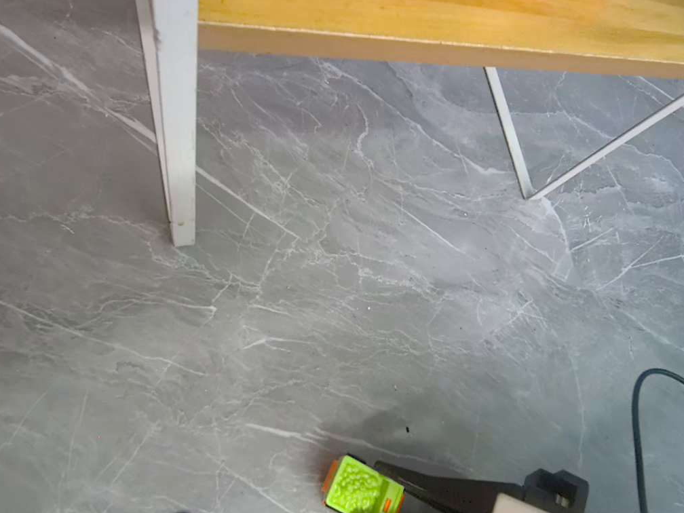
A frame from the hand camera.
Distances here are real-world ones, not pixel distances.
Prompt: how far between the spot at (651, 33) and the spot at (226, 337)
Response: roughly 27.9 cm

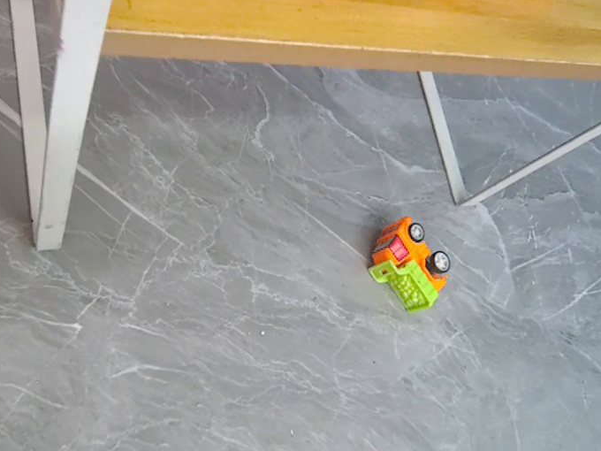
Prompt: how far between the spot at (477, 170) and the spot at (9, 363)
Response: roughly 33.9 cm

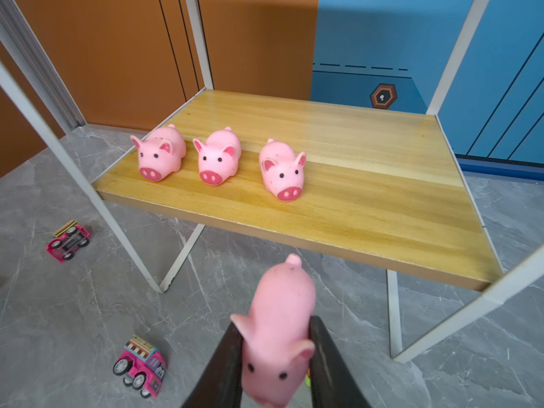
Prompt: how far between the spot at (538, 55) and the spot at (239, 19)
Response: roughly 46.6 cm

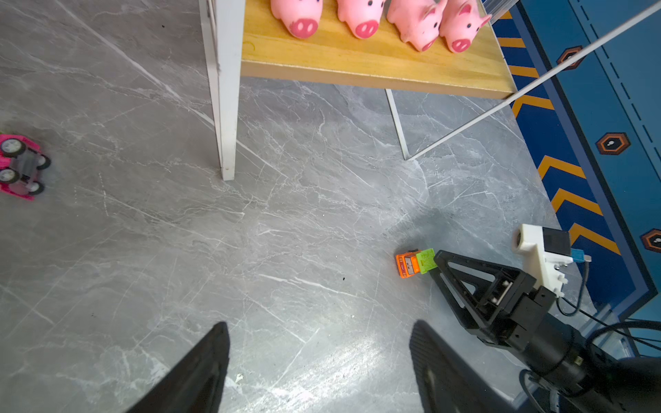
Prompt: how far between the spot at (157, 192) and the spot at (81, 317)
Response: roughly 11.4 cm

